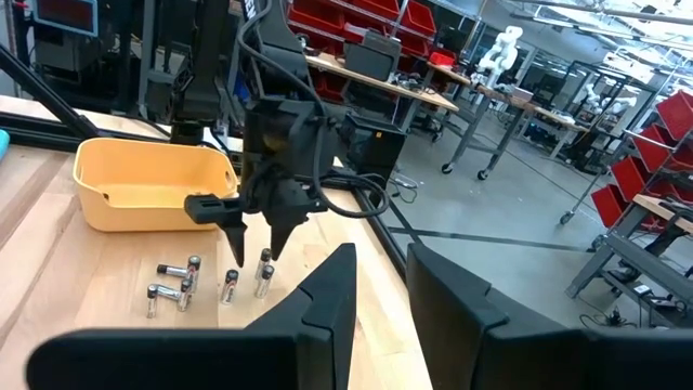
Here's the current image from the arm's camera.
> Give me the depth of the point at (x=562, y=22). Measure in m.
5.04
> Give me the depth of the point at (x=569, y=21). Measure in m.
5.10
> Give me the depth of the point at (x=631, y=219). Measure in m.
2.28
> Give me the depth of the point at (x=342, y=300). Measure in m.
0.07
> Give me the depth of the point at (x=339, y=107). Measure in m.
3.45
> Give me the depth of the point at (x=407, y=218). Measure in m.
2.67
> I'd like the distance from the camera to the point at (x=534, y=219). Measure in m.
3.57
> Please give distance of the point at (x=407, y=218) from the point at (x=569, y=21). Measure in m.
4.63
